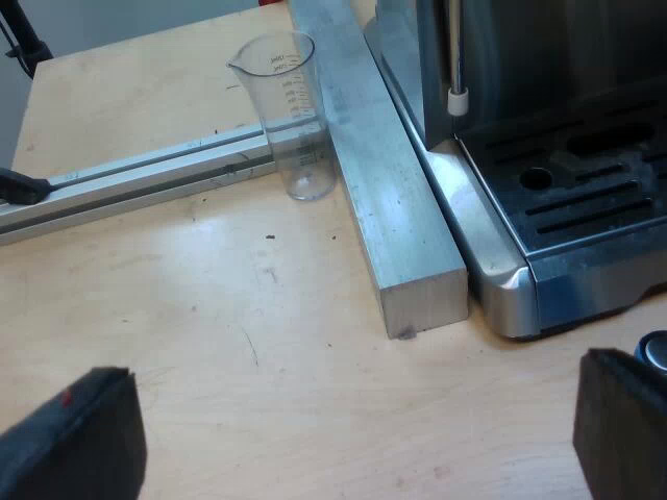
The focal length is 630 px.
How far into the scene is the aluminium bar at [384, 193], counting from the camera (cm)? Approx. 40.2 cm
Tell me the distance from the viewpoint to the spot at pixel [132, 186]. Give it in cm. Approx. 50.1 cm
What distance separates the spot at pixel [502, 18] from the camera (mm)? Approx. 363 mm
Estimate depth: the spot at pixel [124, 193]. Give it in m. Approx. 0.509 m
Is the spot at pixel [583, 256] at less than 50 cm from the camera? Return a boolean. True
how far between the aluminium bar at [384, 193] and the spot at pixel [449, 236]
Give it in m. Approx. 0.057 m
